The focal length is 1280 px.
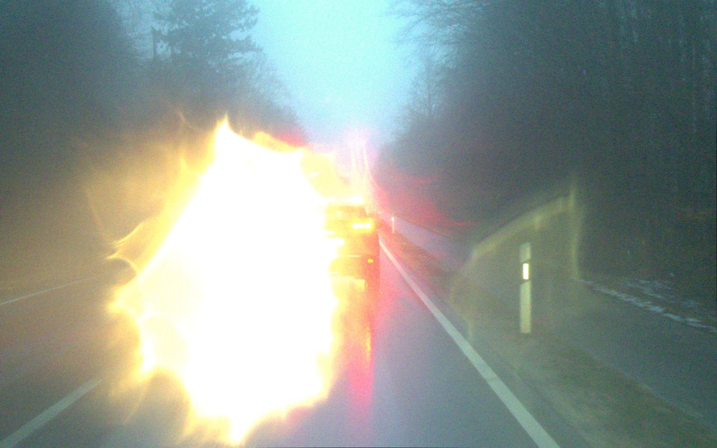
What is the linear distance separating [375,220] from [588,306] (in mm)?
6637

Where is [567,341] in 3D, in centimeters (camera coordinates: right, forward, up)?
(245, 1481, -141)

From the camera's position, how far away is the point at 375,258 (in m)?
20.9

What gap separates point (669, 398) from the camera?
33.8ft

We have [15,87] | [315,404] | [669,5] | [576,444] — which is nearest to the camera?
[576,444]

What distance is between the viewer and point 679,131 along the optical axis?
38.8 m

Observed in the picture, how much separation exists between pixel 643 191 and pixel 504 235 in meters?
31.6

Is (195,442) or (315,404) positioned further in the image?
(315,404)

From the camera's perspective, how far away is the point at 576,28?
40001 mm

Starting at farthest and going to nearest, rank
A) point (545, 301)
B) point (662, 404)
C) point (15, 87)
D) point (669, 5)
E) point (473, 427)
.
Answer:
point (15, 87)
point (669, 5)
point (545, 301)
point (662, 404)
point (473, 427)

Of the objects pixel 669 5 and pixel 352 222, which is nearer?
pixel 352 222

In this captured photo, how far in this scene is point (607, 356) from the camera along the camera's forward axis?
1371 cm

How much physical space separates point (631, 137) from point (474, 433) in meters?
38.5

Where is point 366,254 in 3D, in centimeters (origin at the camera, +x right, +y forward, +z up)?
(17, 2091, -57)

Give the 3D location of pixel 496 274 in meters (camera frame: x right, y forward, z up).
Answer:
(1.65, 15.00, -0.64)

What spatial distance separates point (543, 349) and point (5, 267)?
27.3m

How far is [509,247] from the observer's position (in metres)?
15.0

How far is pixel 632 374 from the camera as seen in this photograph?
473 inches

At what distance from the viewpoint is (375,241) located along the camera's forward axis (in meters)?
20.9

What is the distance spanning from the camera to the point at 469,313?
1840 centimetres

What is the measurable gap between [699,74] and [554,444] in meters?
26.5

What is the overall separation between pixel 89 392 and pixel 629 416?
165 inches

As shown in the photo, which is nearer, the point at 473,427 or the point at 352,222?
the point at 473,427
